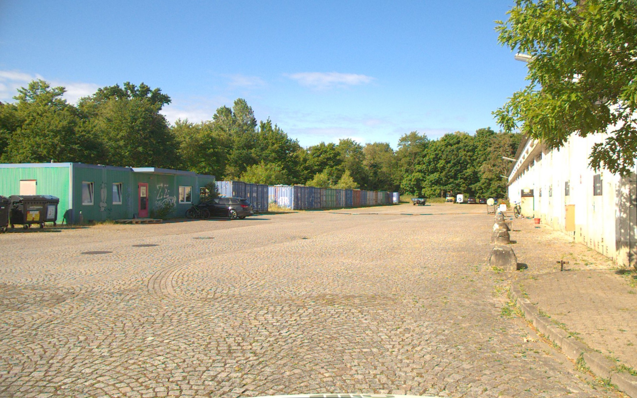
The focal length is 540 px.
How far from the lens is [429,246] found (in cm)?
1529

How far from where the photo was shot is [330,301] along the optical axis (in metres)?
7.78

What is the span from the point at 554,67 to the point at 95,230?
22424mm

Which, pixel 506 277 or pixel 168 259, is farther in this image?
pixel 168 259

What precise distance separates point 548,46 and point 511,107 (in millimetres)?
1294

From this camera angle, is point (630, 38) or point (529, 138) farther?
point (529, 138)

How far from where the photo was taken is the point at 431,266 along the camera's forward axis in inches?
444

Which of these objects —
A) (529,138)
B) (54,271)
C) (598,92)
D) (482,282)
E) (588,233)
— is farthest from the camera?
(588,233)

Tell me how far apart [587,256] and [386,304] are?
7.07 meters

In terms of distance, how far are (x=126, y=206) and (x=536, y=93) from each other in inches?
1077

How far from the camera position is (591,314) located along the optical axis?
6.45 m

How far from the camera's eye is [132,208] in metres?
31.6

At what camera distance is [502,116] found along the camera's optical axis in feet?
24.2

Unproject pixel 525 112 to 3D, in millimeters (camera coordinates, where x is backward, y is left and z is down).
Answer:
(-7110, -2675, -1058)

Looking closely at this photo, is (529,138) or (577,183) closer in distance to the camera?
(529,138)

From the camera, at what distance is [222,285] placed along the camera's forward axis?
9322mm

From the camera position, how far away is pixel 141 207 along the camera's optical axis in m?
32.6

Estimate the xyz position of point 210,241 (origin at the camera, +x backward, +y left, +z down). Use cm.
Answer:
(-1841, 388, 151)

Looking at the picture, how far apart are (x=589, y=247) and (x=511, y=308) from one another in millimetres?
8077

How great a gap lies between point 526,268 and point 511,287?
2005 millimetres

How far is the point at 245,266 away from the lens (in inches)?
474

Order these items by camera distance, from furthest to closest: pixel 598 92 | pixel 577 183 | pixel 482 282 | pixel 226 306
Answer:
pixel 577 183 → pixel 482 282 → pixel 226 306 → pixel 598 92

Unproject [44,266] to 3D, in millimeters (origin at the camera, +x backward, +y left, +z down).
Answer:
(-12155, 6344, 1533)
